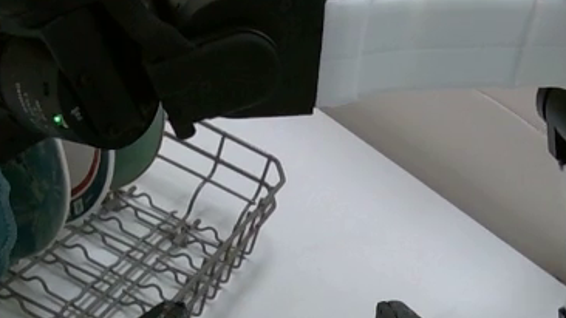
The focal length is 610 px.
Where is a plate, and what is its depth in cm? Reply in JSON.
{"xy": [36, 175], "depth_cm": 44.7}
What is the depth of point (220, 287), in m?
0.612
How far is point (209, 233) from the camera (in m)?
0.663
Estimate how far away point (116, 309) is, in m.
0.539
